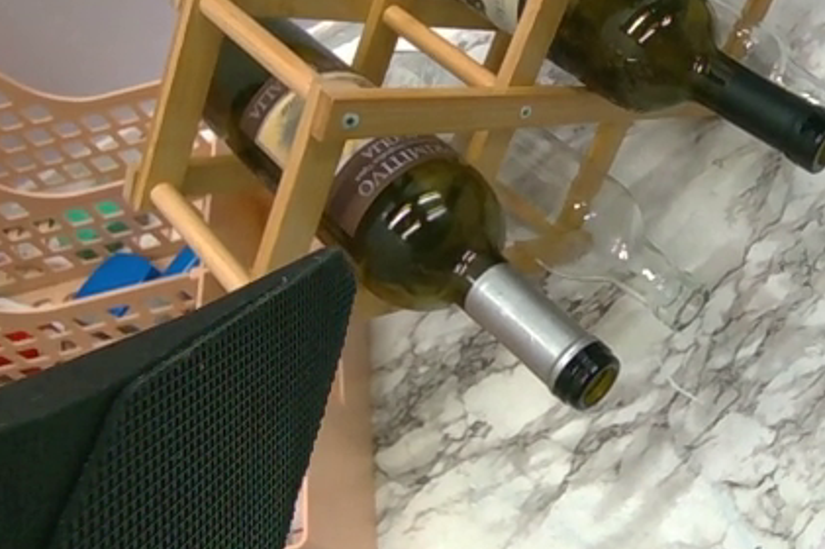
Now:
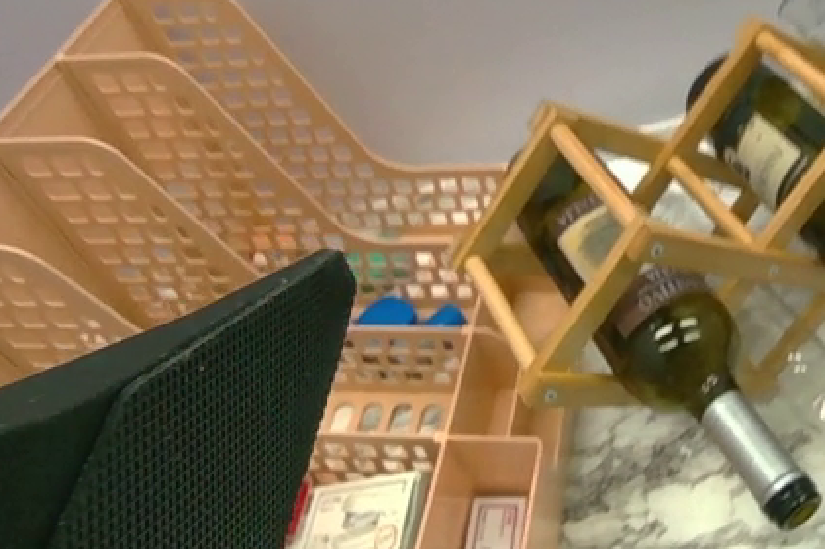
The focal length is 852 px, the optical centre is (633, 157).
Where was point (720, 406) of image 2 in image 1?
[483, 286]
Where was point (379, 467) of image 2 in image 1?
hidden
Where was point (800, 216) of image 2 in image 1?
[541, 38]
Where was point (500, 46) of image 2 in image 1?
out of view
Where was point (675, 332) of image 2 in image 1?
[414, 212]
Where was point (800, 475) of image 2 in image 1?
[589, 342]
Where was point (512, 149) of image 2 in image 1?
hidden
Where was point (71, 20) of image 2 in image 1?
out of view
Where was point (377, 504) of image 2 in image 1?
hidden
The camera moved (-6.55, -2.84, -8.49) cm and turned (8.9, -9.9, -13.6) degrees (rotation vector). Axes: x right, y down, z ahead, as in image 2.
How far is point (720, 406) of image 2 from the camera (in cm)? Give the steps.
Same point in image 1: (483, 286)
Lens distortion: small
Without the rotation = (483, 286) rotated by (-8.9, 9.9, 13.6) degrees = (586, 398)
Disparity in x = 586 - 720 = -134 px
Pixels from centre = 586 - 633 = -47 px
Depth = (focal length * move right - pixels from centre * move ahead) / disparity = (852 * (-6.55) - (-47) * (-8.49)) / (-134) = (-5580.6 - 399.03) / (-134) = -5979.63 / (-134) = 44.6 cm
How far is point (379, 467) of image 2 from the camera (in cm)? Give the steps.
Same point in image 1: hidden, so can't triangulate
Estimated depth ~ 54.9 cm
